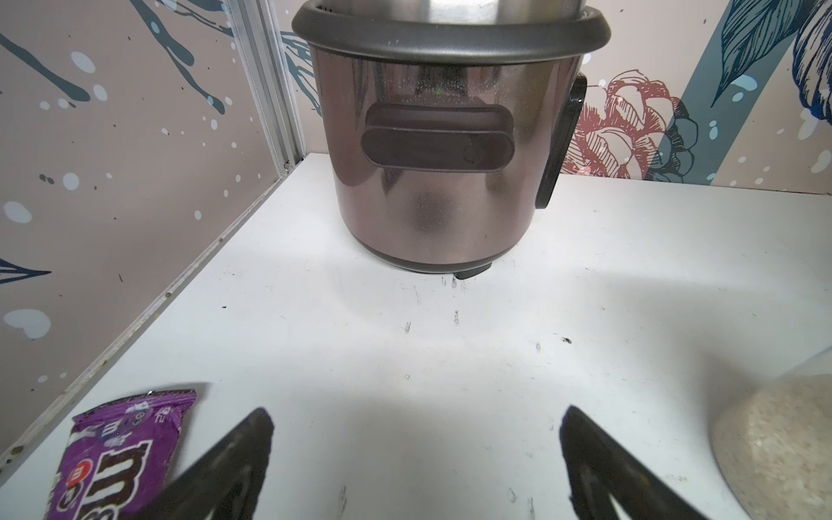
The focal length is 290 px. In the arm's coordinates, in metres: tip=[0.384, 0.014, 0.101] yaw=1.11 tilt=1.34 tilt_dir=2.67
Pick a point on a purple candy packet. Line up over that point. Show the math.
Purple candy packet: pixel (118, 454)
Where the gripper would land: (412, 497)
Offset right in the image ≈ -0.155 m
Offset up in the image ≈ 0.013 m
Image right, in the arm's axes = (cos(yaw), sin(yaw)) = (cos(1.11), sin(1.11)) = (0.445, 0.896)
Image up, in the arm's axes = (-sin(yaw), cos(yaw)) = (-0.896, 0.445)
Move = offset right * image right + offset up * image up = -0.155 * (0.445, 0.896) + 0.013 * (-0.896, 0.445) = (-0.081, -0.133) m
Target = tip + move = (0.384, 0.014) + (-0.081, -0.133) = (0.303, -0.119) m
Distance to move = sqrt((-0.081)^2 + (-0.133)^2) = 0.156 m
Already lined up (within 0.02 m)? 0.156 >= 0.02, so no
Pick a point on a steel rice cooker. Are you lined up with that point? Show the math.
Steel rice cooker: pixel (431, 149)
Where the gripper would land: (412, 497)
Offset right in the image ≈ 0.009 m
Offset up in the image ≈ 0.101 m
Image right, in the arm's axes = (cos(yaw), sin(yaw)) = (cos(1.11), sin(1.11)) = (0.445, 0.896)
Image up, in the arm's axes = (-sin(yaw), cos(yaw)) = (-0.896, 0.445)
Move = offset right * image right + offset up * image up = 0.009 * (0.445, 0.896) + 0.101 * (-0.896, 0.445) = (-0.086, 0.053) m
Target = tip + move = (0.384, 0.014) + (-0.086, 0.053) = (0.298, 0.067) m
Distance to move = sqrt((-0.086)^2 + 0.053^2) = 0.101 m
Lined up (within 0.02 m)? 0.101 >= 0.02, so no
